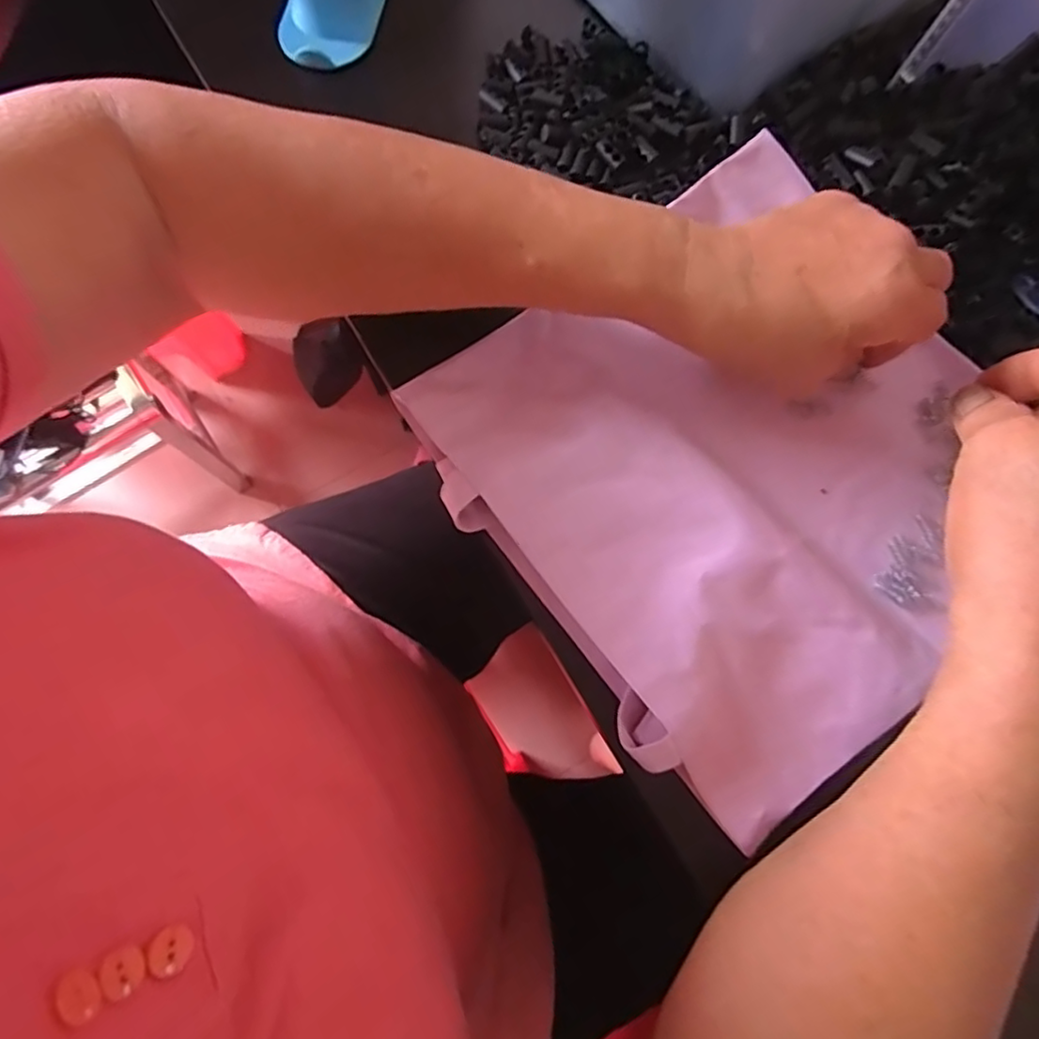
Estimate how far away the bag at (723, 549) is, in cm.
30.3
